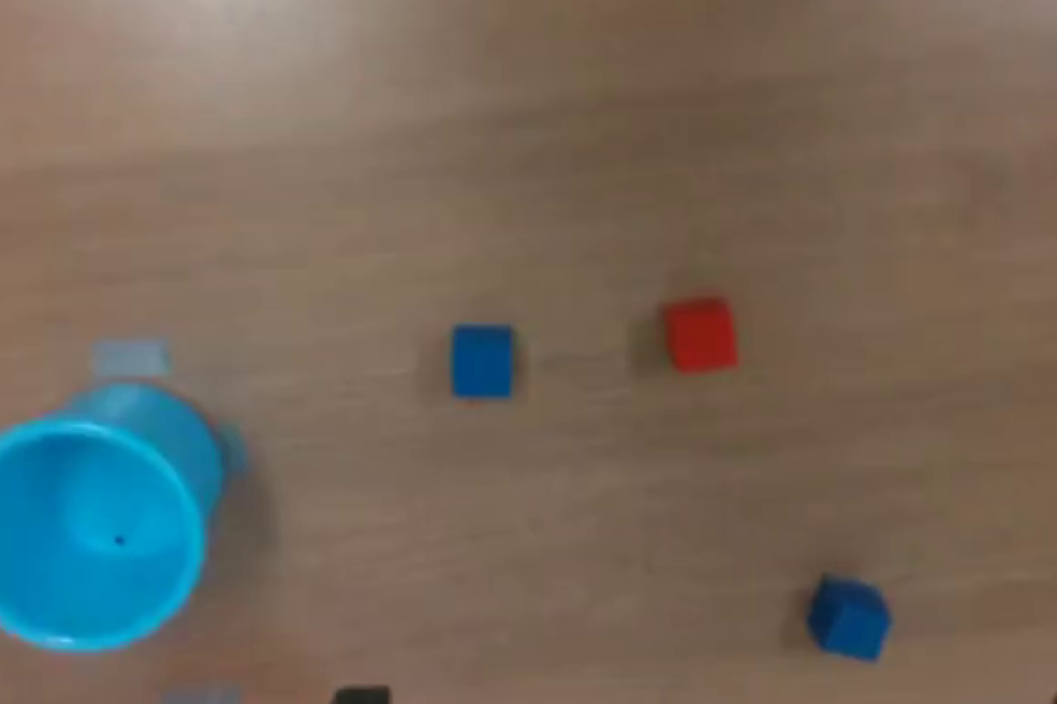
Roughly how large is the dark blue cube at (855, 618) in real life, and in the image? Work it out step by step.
Actual size ~ 3.4 cm
Endpoints: (812, 608), (888, 627)
Size in pixels = sqrt((888 - 812)**2 + (627 - 608)**2) = 78 px
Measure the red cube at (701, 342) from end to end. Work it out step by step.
Actual size ~ 3.1 cm
Endpoints: (695, 301), (706, 370)
Size in pixels = sqrt((706 - 695)**2 + (370 - 301)**2) = 70 px
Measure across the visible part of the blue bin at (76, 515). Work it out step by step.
Actual size ~ 9.5 cm
Endpoints: (41, 418), (149, 633)
Size in pixels = sqrt((149 - 41)**2 + (633 - 418)**2) = 241 px
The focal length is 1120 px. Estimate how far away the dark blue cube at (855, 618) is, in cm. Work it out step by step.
Depth = focal length * actual size / size in pixels = 1120 * 3.4 / 78 = 48.8 cm
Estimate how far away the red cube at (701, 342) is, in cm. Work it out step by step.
Depth = focal length * actual size / size in pixels = 1120 * 3.1 / 70 = 49.6 cm
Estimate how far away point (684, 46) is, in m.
0.471
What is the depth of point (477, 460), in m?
0.515
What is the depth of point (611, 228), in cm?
48.9
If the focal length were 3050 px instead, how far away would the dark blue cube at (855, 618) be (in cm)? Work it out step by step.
Depth = focal length * actual size / size in pixels = 3050 * 3.4 / 78 = 132.9 cm
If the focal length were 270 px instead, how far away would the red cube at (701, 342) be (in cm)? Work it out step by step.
Depth = focal length * actual size / size in pixels = 270 * 3.1 / 70 = 12.0 cm
